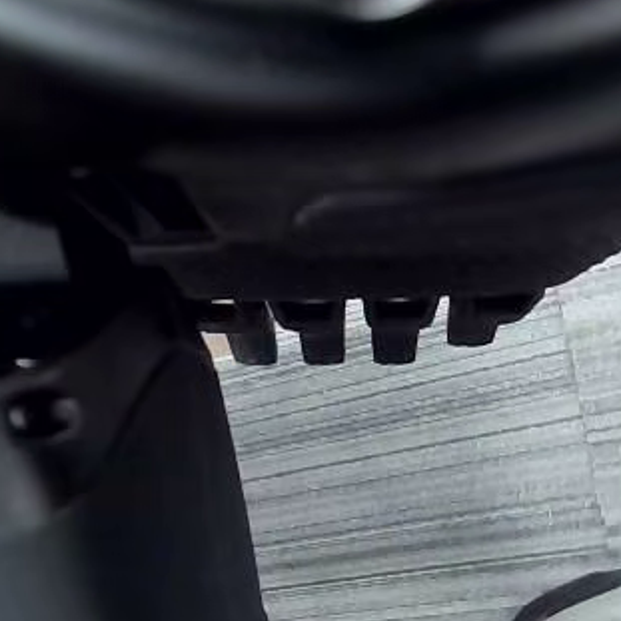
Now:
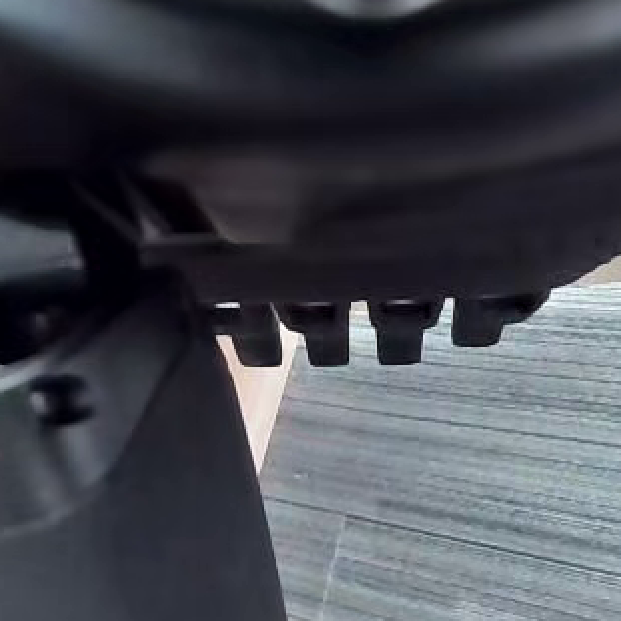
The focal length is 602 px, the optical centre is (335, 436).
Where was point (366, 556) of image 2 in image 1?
out of view
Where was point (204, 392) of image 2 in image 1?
on the gripper
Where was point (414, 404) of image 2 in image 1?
hidden
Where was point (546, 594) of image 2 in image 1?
[326, 614]
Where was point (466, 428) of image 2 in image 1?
hidden
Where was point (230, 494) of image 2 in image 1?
on the gripper
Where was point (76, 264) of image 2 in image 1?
on the gripper
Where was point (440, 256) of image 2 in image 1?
on the gripper
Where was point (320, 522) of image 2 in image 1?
out of view
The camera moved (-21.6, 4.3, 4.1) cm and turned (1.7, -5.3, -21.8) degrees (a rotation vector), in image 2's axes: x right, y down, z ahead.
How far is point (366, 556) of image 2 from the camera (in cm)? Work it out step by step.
In image 1: out of view, so can't triangulate
Depth by eye: about 61.5 cm
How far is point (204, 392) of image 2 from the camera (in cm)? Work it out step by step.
In image 1: it moves with the camera, so can't triangulate
Depth by eye: about 6.8 cm
